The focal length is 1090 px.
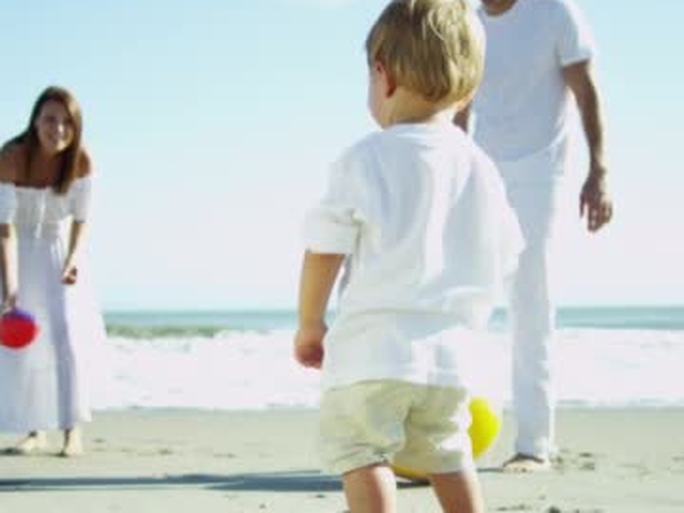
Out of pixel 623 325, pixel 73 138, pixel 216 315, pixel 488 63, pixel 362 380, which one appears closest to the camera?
pixel 362 380

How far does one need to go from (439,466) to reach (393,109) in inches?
33.9

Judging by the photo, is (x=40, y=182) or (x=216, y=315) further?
(x=216, y=315)

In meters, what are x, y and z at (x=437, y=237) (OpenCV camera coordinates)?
(0.22, -0.04, 2.53)

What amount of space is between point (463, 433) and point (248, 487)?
6.49 ft

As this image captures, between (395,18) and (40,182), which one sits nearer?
(395,18)

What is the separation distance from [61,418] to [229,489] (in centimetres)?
181

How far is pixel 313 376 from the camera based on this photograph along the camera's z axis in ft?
35.7

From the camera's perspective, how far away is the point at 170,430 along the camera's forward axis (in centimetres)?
672

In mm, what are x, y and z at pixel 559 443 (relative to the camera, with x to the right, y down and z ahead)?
(1210, 1042, 6127)

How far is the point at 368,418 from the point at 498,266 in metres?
0.50

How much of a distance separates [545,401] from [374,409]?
2.53 m

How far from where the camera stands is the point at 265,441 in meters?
6.22

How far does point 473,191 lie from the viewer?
2605 millimetres

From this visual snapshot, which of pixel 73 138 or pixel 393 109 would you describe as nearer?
pixel 393 109

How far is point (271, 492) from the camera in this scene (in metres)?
4.23

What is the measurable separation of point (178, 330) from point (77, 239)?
15.0 meters

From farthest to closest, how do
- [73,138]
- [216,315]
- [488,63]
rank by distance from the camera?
[216,315]
[73,138]
[488,63]

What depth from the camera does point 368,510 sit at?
8.17 feet

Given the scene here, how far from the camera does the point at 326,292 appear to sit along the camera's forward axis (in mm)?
2506

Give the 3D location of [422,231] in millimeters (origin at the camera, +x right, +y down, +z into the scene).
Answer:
(182, -56, 2499)

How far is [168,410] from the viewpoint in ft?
25.9

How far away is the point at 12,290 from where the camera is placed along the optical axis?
5767mm
